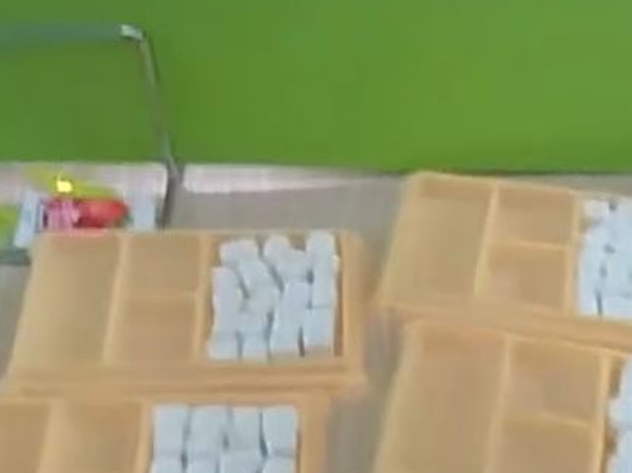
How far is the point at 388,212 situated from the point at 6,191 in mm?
174

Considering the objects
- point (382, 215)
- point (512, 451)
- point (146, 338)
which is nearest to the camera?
point (512, 451)

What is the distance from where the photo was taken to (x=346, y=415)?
386 mm

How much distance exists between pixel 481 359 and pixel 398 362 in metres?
0.030

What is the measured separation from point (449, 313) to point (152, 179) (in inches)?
6.03

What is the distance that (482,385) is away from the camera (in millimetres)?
389

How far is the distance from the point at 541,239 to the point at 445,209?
0.043m

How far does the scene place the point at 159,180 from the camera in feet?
1.578

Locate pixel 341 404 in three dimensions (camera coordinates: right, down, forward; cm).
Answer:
(0.9, 6.1, 38.9)

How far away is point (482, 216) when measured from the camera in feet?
1.455

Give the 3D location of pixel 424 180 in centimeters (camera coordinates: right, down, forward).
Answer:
(4.6, -2.4, 46.0)

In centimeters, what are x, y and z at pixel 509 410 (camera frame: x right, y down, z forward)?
(6.8, 6.1, 38.0)

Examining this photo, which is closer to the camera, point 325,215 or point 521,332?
point 521,332

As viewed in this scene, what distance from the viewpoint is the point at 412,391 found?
39.1 cm

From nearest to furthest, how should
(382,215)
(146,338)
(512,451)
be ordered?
(512,451), (146,338), (382,215)

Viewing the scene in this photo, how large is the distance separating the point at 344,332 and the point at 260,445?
57 millimetres

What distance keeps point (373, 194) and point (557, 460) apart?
0.147 metres

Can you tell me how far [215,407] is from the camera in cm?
38.3

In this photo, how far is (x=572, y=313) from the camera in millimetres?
404

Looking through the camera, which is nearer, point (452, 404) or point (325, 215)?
point (452, 404)

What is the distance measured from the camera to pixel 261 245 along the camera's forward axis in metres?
0.435

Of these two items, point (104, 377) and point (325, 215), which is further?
point (325, 215)

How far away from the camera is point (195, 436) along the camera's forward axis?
0.377 meters
